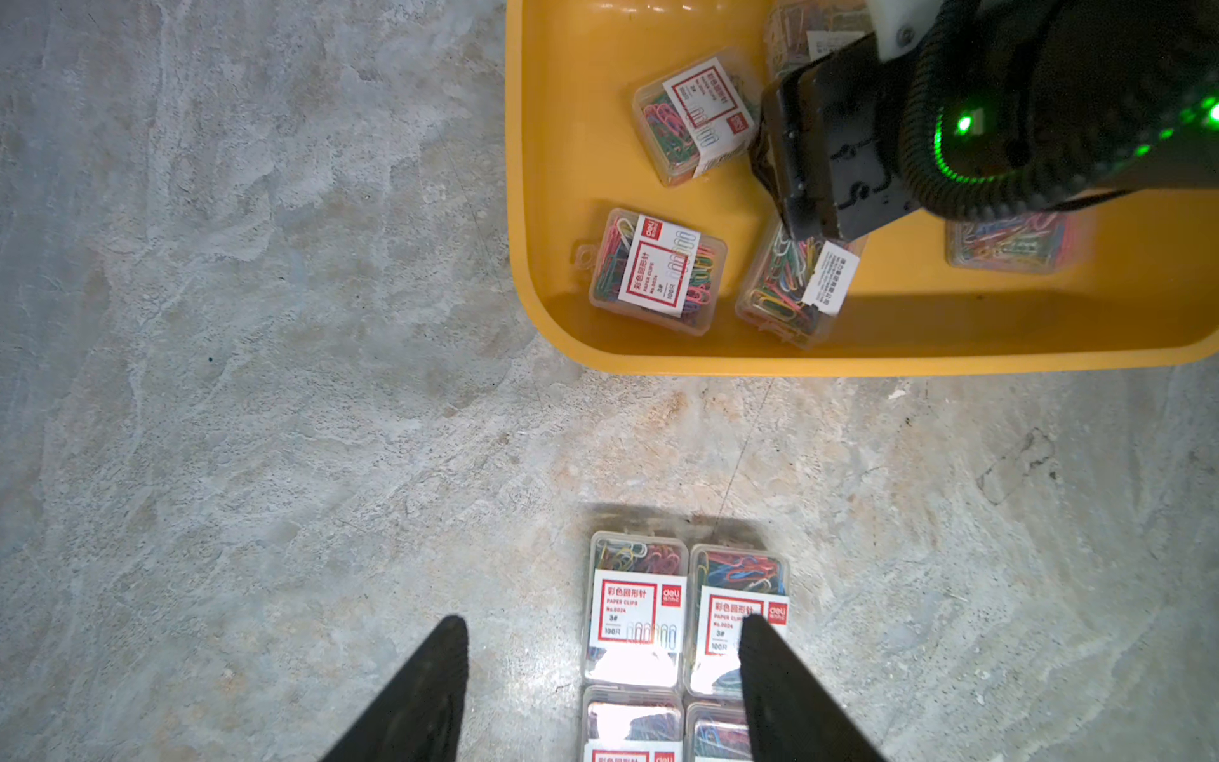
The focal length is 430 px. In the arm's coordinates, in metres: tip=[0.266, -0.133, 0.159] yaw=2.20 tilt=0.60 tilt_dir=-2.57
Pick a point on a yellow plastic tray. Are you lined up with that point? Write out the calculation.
Yellow plastic tray: at (929, 319)
Where the gripper would land, going straight down: (591, 519)
Gap right in the image ≈ 0.209 m
Gap up in the image ≈ 0.111 m
Image right, in the arm's axes = (cos(yaw), sin(yaw)) = (cos(2.20), sin(2.20)) = (-0.589, 0.808)
Image up, in the arm's axes = (-sin(yaw), cos(yaw)) = (-0.808, -0.589)
Move = gap right × image right + gap up × image up = 0.209 × (-0.589, 0.808) + 0.111 × (-0.808, -0.589) = (-0.213, 0.103) m
Goal = tip + move = (0.266, -0.133) + (-0.213, 0.103) = (0.053, -0.030) m
Length of the move = √((-0.213)² + 0.103²) = 0.237 m
Lined up (within 0.02 m)? 0.237 ≥ 0.02, so no
